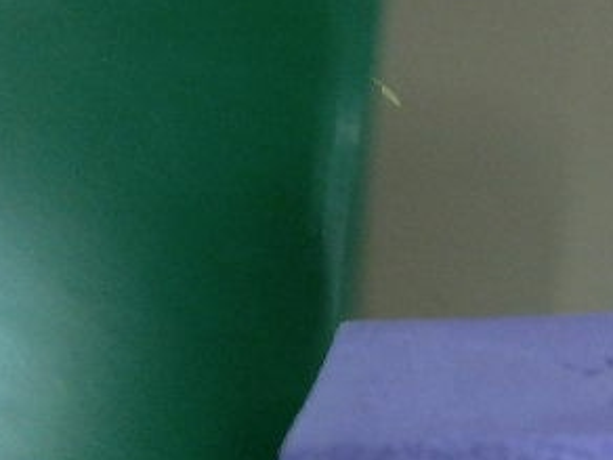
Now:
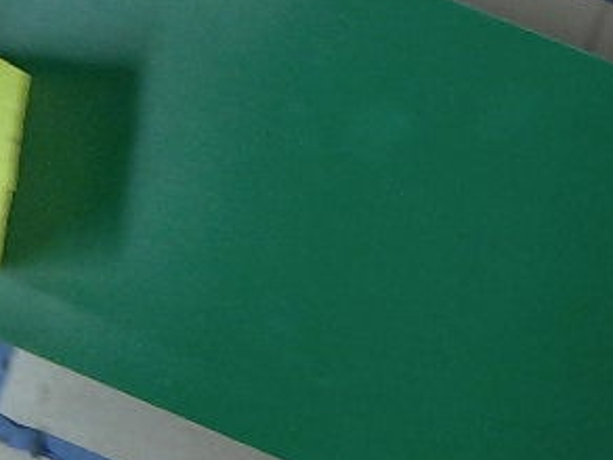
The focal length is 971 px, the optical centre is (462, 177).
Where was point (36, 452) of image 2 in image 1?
out of view
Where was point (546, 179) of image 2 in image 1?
out of view
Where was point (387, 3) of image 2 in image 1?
out of view
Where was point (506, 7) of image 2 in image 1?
out of view
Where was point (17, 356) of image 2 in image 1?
out of view
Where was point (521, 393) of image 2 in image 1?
out of view
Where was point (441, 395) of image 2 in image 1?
out of view
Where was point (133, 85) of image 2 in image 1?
out of view
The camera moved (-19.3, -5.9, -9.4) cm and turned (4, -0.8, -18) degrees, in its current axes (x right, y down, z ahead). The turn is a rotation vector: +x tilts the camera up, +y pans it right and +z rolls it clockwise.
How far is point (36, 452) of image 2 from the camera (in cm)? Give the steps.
Match in image 1: out of view, so can't triangulate
Depth by eye ≈ 36.6 cm
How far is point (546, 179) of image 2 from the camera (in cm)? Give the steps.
Match in image 1: out of view, so can't triangulate
Depth by eye ≈ 29.2 cm
